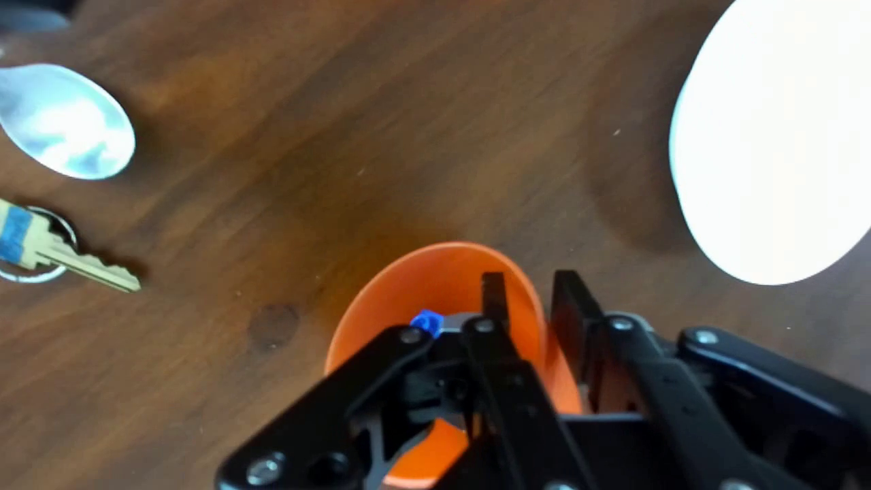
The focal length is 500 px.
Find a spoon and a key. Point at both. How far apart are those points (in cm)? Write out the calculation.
Spoon: at (64, 121), depth ≈ 15.5 cm
Key: at (31, 246), depth ≈ 16.5 cm
Difference across the image ≈ 4.3 cm
Depth difference = 16.5 − 15.5 = 1.0 cm
Total distance = √(difference across the image² + depth difference²) = √(4.3² + 1.0²) = 4.4 cm
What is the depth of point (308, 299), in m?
0.20
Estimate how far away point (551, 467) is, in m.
0.07
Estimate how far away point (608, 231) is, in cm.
23.7
